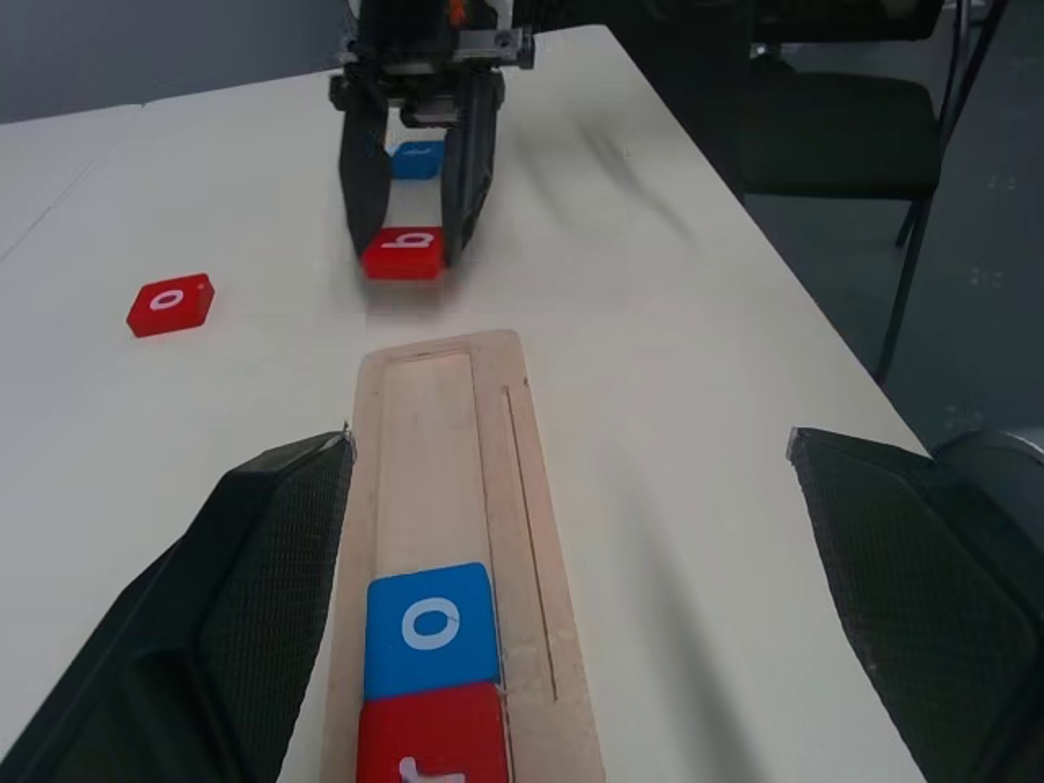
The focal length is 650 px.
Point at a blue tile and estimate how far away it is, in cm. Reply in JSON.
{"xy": [429, 619], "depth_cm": 15.4}
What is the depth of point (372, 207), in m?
0.26
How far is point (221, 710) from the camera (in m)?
0.06
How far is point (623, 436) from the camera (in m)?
0.20
